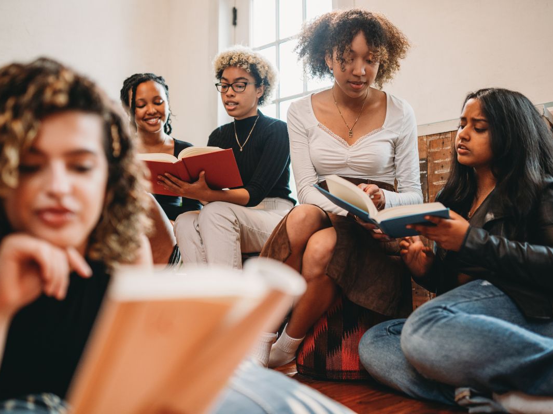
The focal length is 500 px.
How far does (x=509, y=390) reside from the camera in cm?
100

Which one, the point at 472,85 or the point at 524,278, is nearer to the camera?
the point at 524,278

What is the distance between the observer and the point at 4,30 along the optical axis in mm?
2939

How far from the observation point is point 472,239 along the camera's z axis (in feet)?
3.69

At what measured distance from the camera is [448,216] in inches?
43.4

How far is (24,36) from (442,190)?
2683 mm

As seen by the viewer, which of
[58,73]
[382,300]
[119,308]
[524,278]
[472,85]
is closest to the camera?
[119,308]

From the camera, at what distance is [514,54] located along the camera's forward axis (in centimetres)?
206

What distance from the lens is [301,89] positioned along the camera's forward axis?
3088 millimetres

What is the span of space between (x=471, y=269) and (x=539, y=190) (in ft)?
0.81

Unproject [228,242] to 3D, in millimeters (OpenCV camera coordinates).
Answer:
(-160, 121, 1692)

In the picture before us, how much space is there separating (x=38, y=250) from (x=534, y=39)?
83.9 inches

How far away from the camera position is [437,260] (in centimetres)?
137

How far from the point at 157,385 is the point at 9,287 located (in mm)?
193

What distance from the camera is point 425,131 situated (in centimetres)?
184

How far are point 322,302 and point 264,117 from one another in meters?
1.03

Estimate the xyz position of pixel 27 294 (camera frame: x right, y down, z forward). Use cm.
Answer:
(-22, 8, 46)

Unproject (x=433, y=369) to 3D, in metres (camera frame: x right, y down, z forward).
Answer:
(0.34, 0.36, 1.10)

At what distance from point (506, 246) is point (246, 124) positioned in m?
1.29

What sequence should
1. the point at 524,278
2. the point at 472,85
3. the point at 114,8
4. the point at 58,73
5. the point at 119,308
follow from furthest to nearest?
the point at 114,8 → the point at 472,85 → the point at 524,278 → the point at 58,73 → the point at 119,308

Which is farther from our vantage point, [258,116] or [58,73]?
[258,116]

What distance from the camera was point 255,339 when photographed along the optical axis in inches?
14.2

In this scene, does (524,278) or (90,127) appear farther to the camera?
(524,278)
